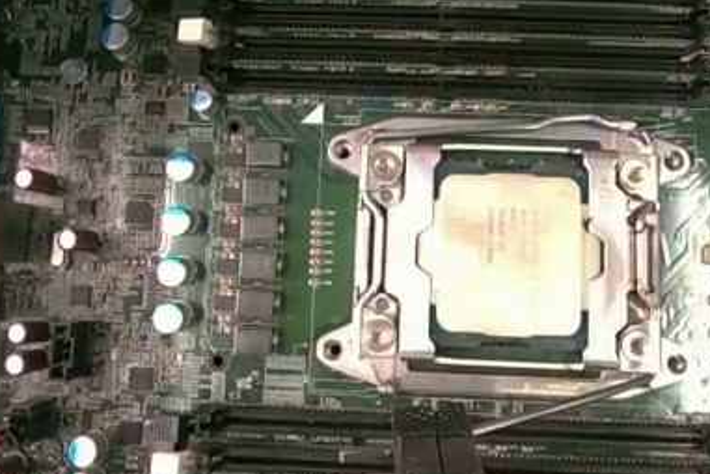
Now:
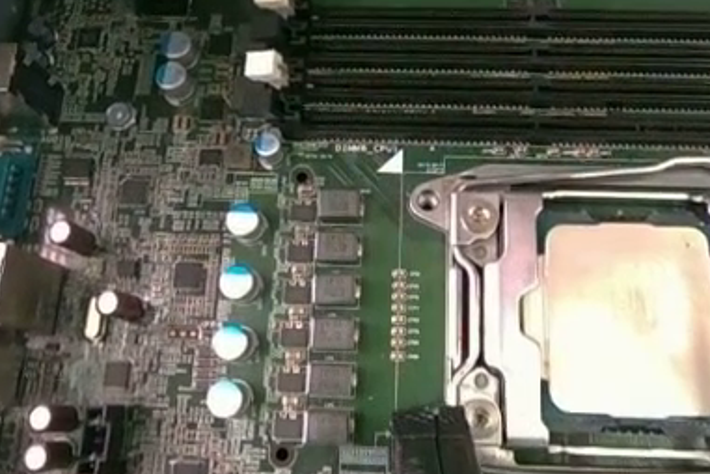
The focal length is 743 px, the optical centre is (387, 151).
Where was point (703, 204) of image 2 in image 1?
[581, 156]
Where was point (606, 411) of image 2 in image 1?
[483, 330]
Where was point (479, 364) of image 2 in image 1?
[381, 291]
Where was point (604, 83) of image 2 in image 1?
[504, 44]
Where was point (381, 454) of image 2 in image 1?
[298, 361]
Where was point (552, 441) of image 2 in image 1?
[438, 353]
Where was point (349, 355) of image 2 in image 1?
[273, 281]
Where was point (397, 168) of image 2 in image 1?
[318, 120]
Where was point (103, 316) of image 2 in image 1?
[65, 250]
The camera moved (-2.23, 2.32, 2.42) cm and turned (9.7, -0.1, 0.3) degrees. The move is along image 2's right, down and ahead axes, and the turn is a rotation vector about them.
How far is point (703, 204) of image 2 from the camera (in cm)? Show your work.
Same point in image 1: (581, 156)
Lens distortion: small
Corrected for the turn = (581, 156) rotated by (-9.7, 0.1, -0.3) degrees = (586, 282)
Disparity in x = 586 - 703 = -117 px
Pixels from centre = 586 - 387 = 199 px
Depth = (focal length * move right - pixels from centre * move ahead) / disparity = (743 * (-2.23) - 199 * 2.42) / (-117) = (-1656.89 - 481.58) / (-117) = -2138.47 / (-117) = 18.3 cm
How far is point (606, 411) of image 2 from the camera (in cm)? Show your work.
Same point in image 1: (483, 330)
Lens distortion: small
Corrected for the turn = (483, 330) rotated by (-9.7, 0.1, -0.3) degrees = (491, 470)
Disparity in x = 491 - 606 = -115 px
Pixels from centre = 491 - 387 = 104 px
Depth = (focal length * move right - pixels from centre * move ahead) / disparity = (743 * (-2.23) - 104 * 2.42) / (-115) = (-1656.89 - 251.68) / (-115) = -1908.57 / (-115) = 16.6 cm
